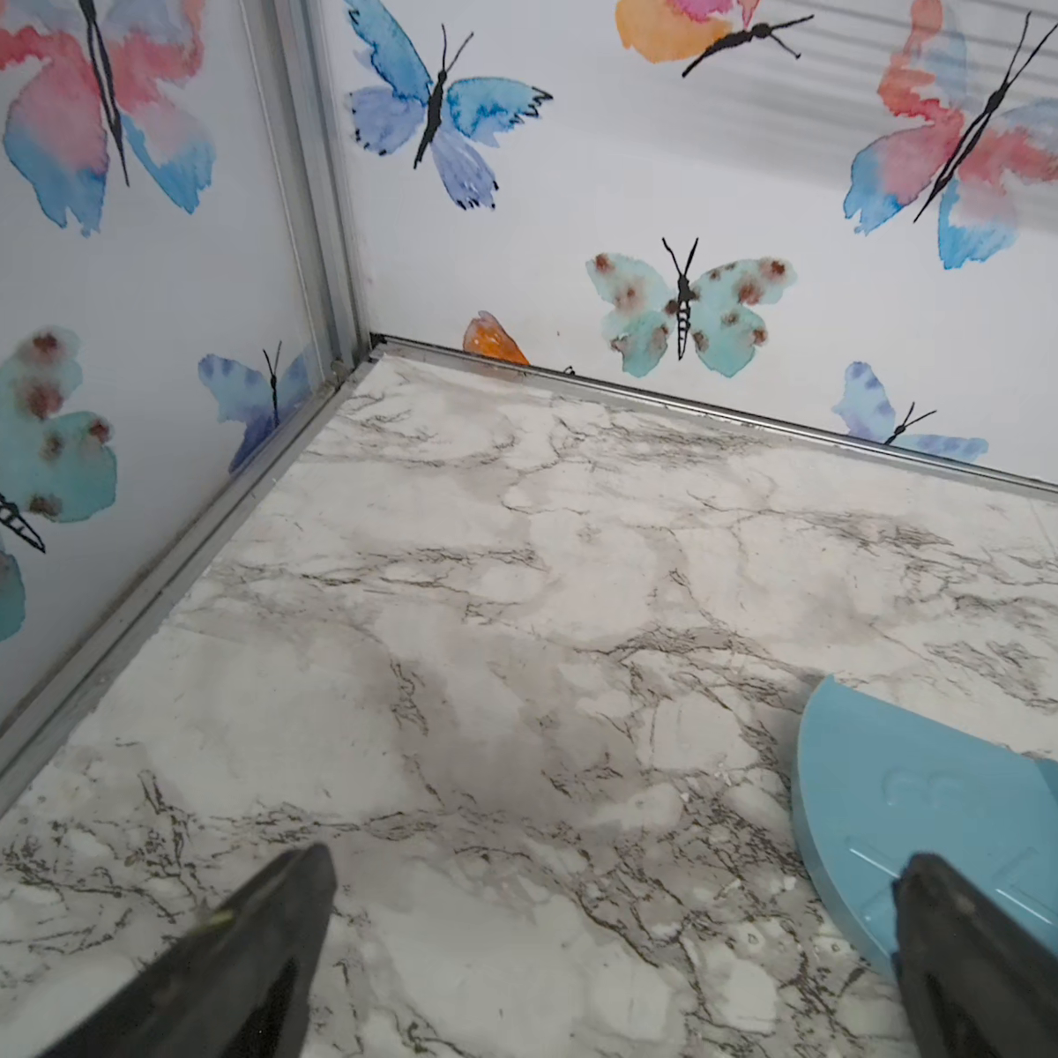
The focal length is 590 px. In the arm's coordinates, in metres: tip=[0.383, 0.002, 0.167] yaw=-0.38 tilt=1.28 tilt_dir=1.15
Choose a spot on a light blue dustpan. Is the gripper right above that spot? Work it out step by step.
Light blue dustpan: pixel (941, 823)
Where the gripper would land: (537, 1047)
Error right in the picture ≈ 0.175 m
Error up in the picture ≈ 0.076 m
Picture right, in the arm's axes = (cos(yaw), sin(yaw)) = (cos(-0.38), sin(-0.38)) = (0.929, -0.371)
Picture up, in the arm's axes = (-sin(yaw), cos(yaw)) = (0.371, 0.929)
Move = error right × picture right + error up × picture up = 0.175 × (0.929, -0.371) + 0.076 × (0.371, 0.929) = (0.191, 0.006) m
New position = tip + move = (0.383, 0.002) + (0.191, 0.006) = (0.574, 0.008) m
Distance to move = √(0.191² + 0.006²) = 0.191 m
Lined up (within 0.02 m)? 0.191 ≥ 0.02, so no
